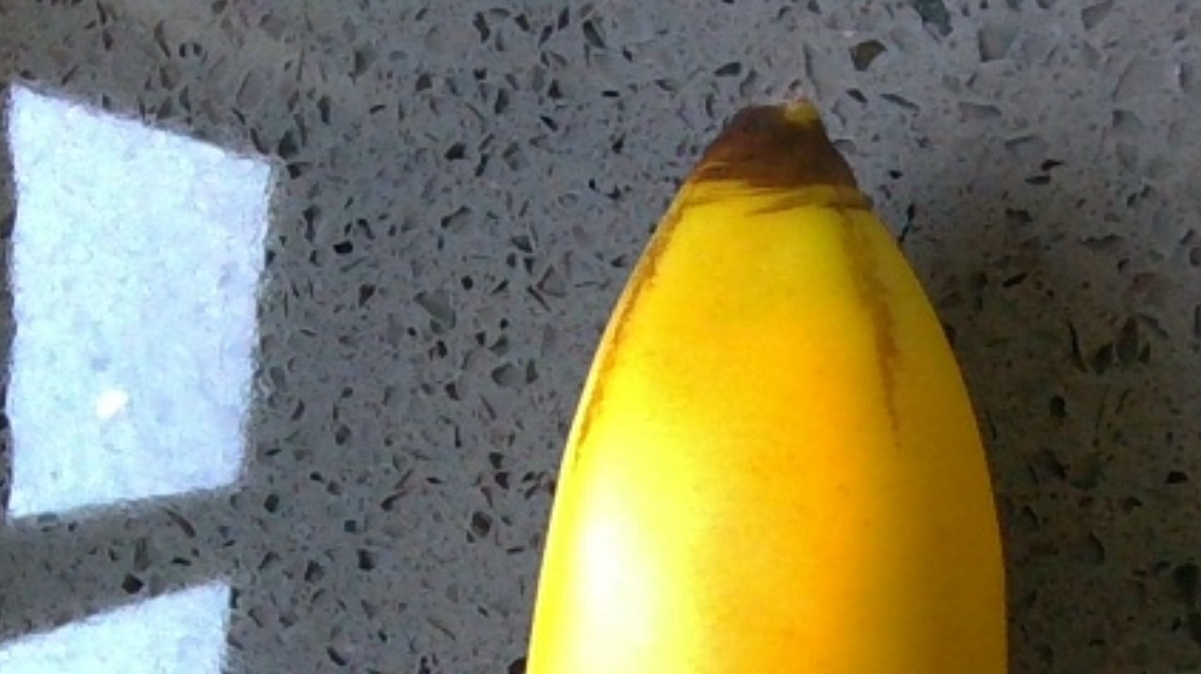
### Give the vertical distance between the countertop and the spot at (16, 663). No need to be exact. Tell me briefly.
It's 0 inches up.

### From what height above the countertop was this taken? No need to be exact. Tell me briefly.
The camera is at 4 inches.

